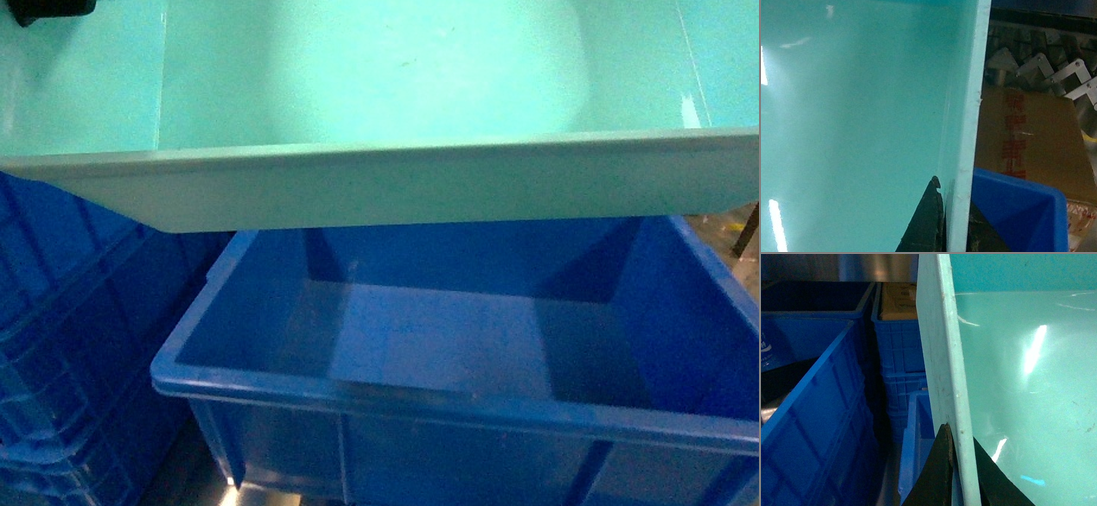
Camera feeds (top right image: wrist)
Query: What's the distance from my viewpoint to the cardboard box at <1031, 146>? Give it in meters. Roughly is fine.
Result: About 0.81 m.
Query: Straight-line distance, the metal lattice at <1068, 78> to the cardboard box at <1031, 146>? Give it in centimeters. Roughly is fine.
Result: Roughly 37 cm in a straight line.
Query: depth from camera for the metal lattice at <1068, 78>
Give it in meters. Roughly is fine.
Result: Depth: 1.03 m.
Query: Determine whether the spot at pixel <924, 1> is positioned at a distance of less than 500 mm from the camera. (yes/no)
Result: Yes
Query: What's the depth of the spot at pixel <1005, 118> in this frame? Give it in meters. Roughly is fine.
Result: The depth is 0.91 m.
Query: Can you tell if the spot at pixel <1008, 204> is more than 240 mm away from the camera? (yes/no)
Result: Yes
